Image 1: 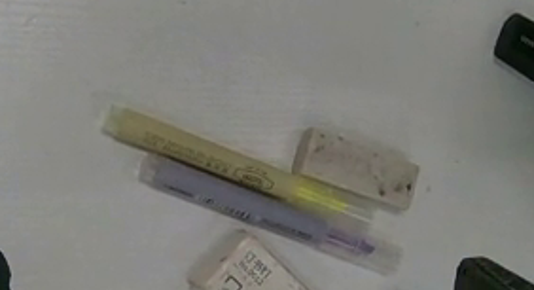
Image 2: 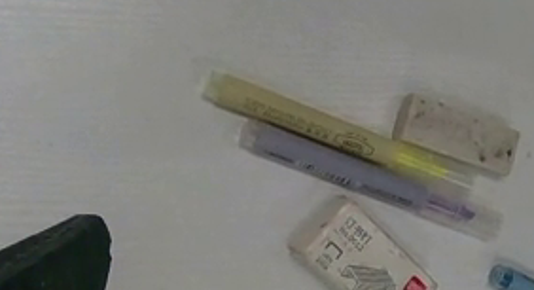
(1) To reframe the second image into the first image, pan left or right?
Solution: right
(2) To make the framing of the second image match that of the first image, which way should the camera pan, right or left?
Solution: right
